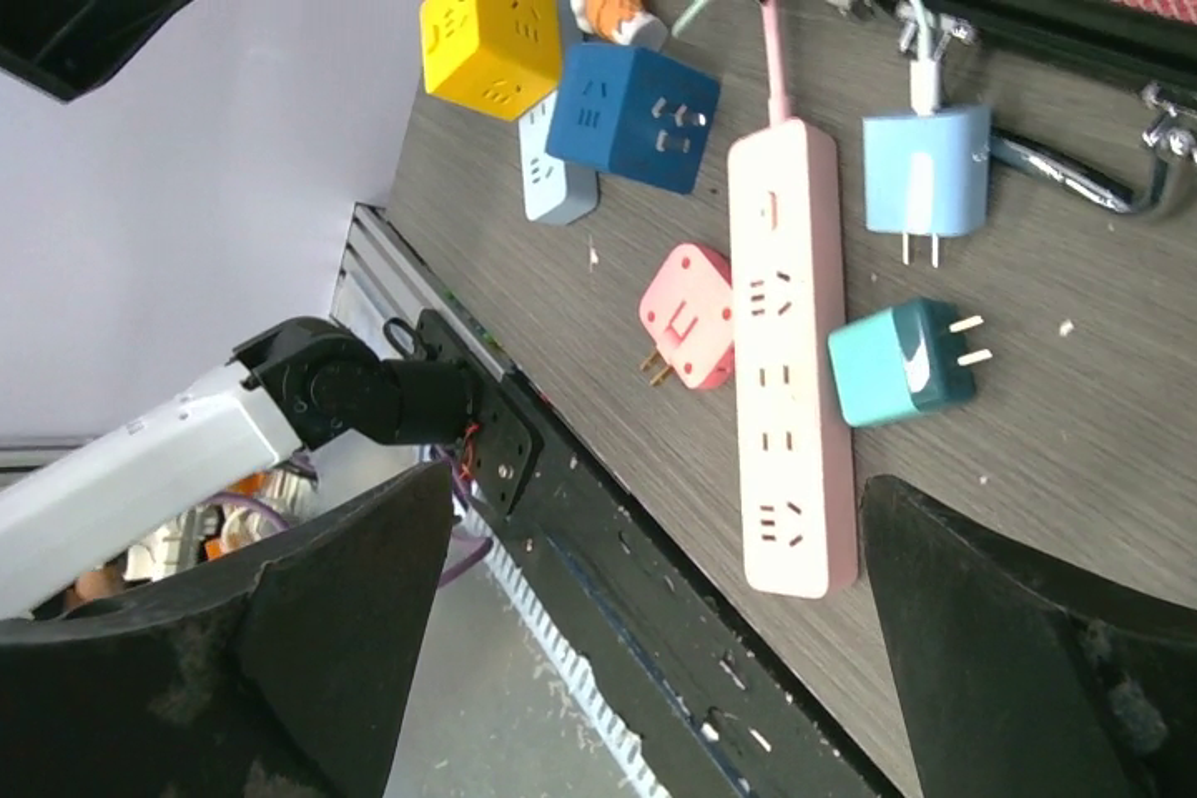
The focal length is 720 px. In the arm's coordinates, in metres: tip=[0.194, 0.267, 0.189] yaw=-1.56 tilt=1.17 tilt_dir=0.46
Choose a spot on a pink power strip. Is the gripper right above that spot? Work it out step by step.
Pink power strip: pixel (785, 183)
Where the gripper would land: (992, 478)
Gap right in the picture ≈ -0.069 m
Gap up in the picture ≈ 0.125 m
Picture right, in the arm's axes = (cos(yaw), sin(yaw)) = (cos(-1.56), sin(-1.56)) = (0.011, -1.000)
Picture up, in the arm's axes = (-sin(yaw), cos(yaw)) = (1.000, 0.011)
Move = gap right · picture right + gap up · picture up = -0.069 · (0.011, -1.000) + 0.125 · (1.000, 0.011) = (0.124, 0.070) m
New position = tip + move = (0.194, 0.267) + (0.124, 0.070) = (0.318, 0.337) m
Length of the move = √(0.124² + 0.070²) = 0.142 m
Lined up (within 0.02 m)? 0.142 ≥ 0.02, so no
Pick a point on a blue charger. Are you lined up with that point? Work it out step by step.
Blue charger: pixel (901, 358)
Where the gripper would land: (992, 478)
Gap right in the picture ≈ -0.021 m
Gap up in the picture ≈ 0.044 m
Picture right, in the arm's axes = (cos(yaw), sin(yaw)) = (cos(-1.56), sin(-1.56)) = (0.011, -1.000)
Picture up, in the arm's axes = (-sin(yaw), cos(yaw)) = (1.000, 0.011)
Move = gap right · picture right + gap up · picture up = -0.021 · (0.011, -1.000) + 0.044 · (1.000, 0.011) = (0.044, 0.021) m
New position = tip + move = (0.194, 0.267) + (0.044, 0.021) = (0.238, 0.288) m
Length of the move = √(0.044² + 0.021²) = 0.049 m
Lined up (within 0.02 m)? 0.049 ≥ 0.02, so no
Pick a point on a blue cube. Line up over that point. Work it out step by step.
Blue cube: pixel (637, 100)
Where the gripper would land: (992, 478)
Gap right in the picture ≈ -0.136 m
Gap up in the picture ≈ 0.178 m
Picture right, in the arm's axes = (cos(yaw), sin(yaw)) = (cos(-1.56), sin(-1.56)) = (0.011, -1.000)
Picture up, in the arm's axes = (-sin(yaw), cos(yaw)) = (1.000, 0.011)
Move = gap right · picture right + gap up · picture up = -0.136 · (0.011, -1.000) + 0.178 · (1.000, 0.011) = (0.177, 0.138) m
New position = tip + move = (0.194, 0.267) + (0.177, 0.138) = (0.371, 0.405) m
Length of the move = √(0.177² + 0.138²) = 0.224 m
Lined up before moving (within 0.02 m)? 0.224 ≥ 0.02, so no
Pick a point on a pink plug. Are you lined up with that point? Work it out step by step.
Pink plug: pixel (687, 303)
Where the gripper would land: (992, 478)
Gap right in the picture ≈ -0.141 m
Gap up in the picture ≈ 0.087 m
Picture right, in the arm's axes = (cos(yaw), sin(yaw)) = (cos(-1.56), sin(-1.56)) = (0.011, -1.000)
Picture up, in the arm's axes = (-sin(yaw), cos(yaw)) = (1.000, 0.011)
Move = gap right · picture right + gap up · picture up = -0.141 · (0.011, -1.000) + 0.087 · (1.000, 0.011) = (0.085, 0.142) m
New position = tip + move = (0.194, 0.267) + (0.085, 0.142) = (0.279, 0.409) m
Length of the move = √(0.085² + 0.142²) = 0.165 m
Lined up (within 0.02 m)? 0.165 ≥ 0.02, so no
